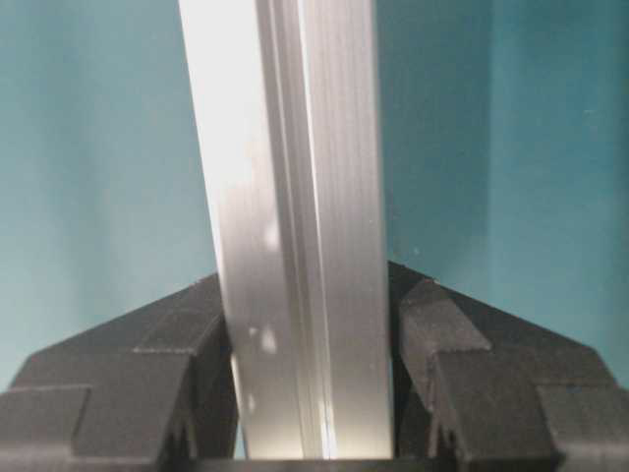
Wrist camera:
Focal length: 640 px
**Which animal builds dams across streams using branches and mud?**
The beaver.

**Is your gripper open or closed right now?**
Your gripper is partly open, with its two dark fingers on either side of a silver metal bar.

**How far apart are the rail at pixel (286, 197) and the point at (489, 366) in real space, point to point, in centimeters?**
4.7

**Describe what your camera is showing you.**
A long silver metal bar with a lengthwise groove runs from the top of the view to the bottom. Dark gripper fingers reach in from the lower left and lower right, and the background is a plain blue-green surface.

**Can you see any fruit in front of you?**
No, there isn't any.

